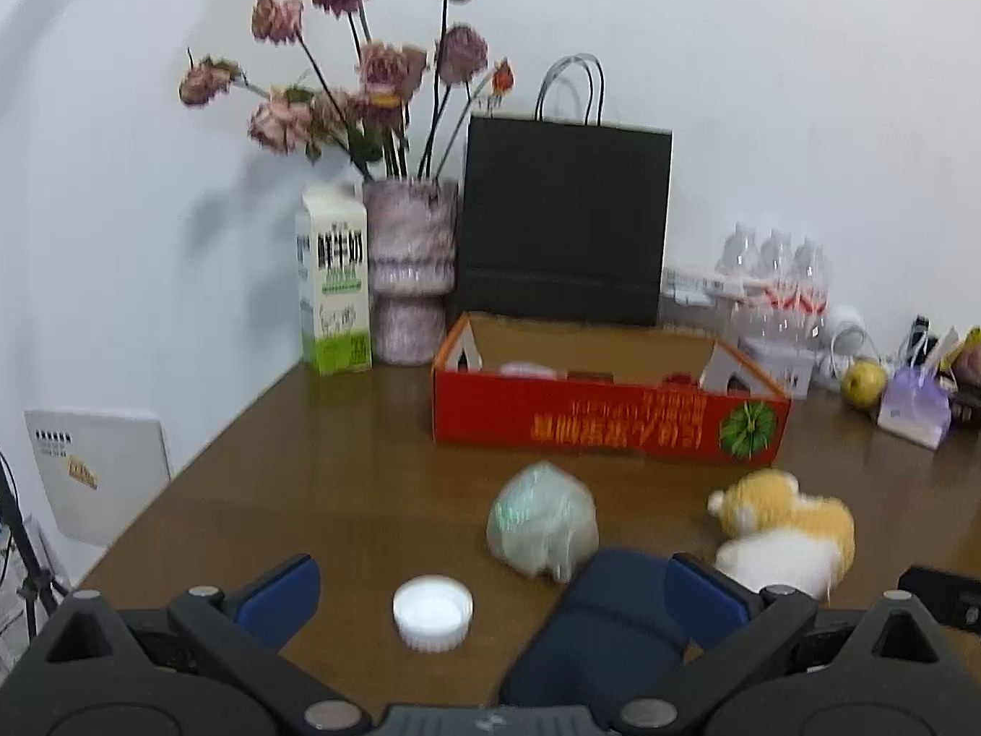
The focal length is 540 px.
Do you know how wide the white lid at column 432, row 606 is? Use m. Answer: The white lid at column 432, row 606: about 0.041 m.
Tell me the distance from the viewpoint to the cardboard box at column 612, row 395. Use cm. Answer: Looks like 45.7 cm.
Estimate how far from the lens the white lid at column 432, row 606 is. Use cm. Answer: About 27.1 cm.
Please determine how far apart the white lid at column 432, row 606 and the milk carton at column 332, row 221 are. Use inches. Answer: Close to 19.3 in.
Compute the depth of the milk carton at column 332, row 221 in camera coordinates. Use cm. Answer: Its depth is about 59.2 cm.
